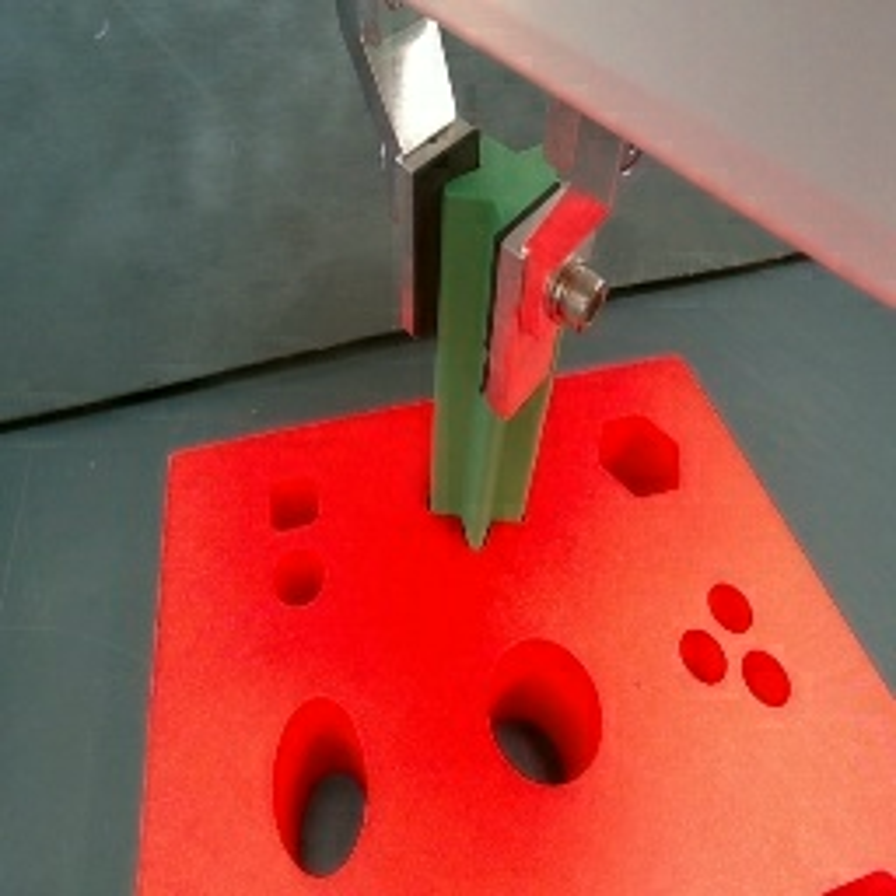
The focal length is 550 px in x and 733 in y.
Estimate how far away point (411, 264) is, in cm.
13.5
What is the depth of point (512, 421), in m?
0.164
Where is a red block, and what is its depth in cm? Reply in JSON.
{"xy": [715, 719], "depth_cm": 16.9}
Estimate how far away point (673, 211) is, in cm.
36.1
